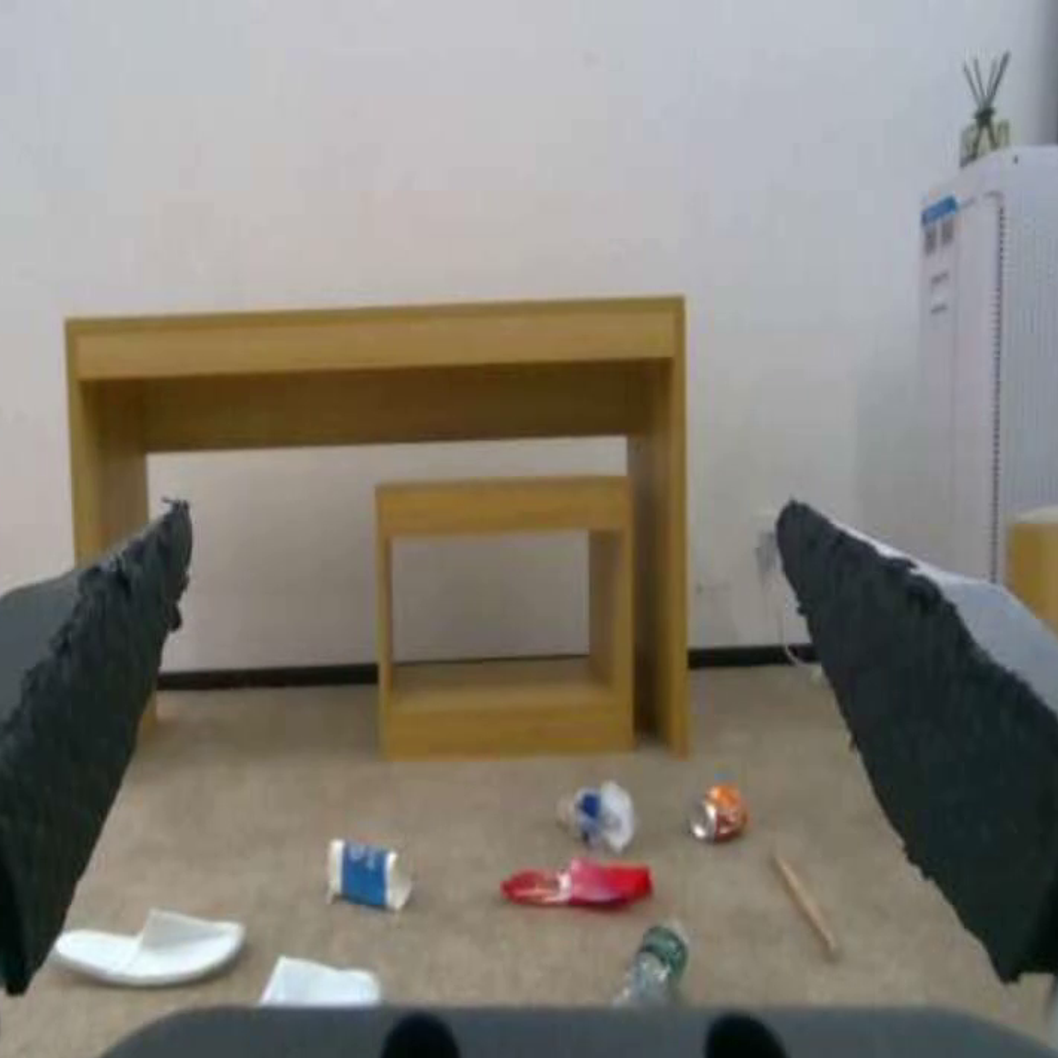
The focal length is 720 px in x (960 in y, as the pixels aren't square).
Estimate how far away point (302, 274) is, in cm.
217.2
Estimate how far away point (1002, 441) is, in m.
1.675
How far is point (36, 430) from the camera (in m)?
2.181
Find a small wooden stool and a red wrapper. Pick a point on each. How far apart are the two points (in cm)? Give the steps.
Small wooden stool: pixel (515, 704), depth ≈ 166.9 cm
Red wrapper: pixel (590, 883), depth ≈ 108.8 cm
Difference across the image ≈ 11.0 cm
Depth difference = 166.9 - 108.8 = 58.1 cm
Distance = √(difference across the image² + depth difference²) = √(11.0² + 58.1²) = 59.1 cm
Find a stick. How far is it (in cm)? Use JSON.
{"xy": [793, 883], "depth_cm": 110.0}
